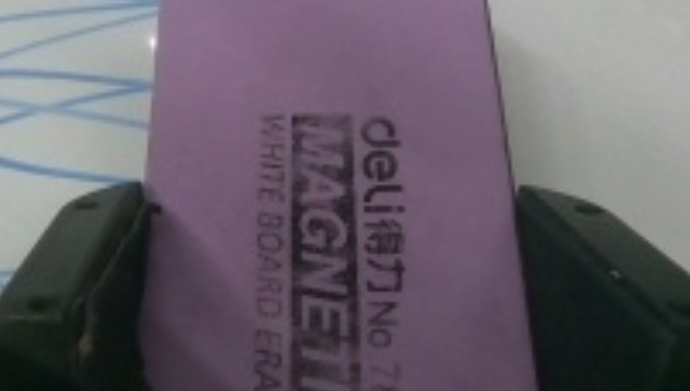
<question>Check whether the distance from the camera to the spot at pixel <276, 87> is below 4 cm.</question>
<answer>no</answer>
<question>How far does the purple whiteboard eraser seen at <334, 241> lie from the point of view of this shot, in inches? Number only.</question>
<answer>3.4</answer>
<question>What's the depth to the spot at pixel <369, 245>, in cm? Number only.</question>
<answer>8.6</answer>
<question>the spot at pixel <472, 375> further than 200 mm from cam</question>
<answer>no</answer>
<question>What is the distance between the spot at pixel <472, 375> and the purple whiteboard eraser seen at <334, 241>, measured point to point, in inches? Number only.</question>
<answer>0.8</answer>
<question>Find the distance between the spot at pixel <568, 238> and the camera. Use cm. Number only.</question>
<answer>8.3</answer>
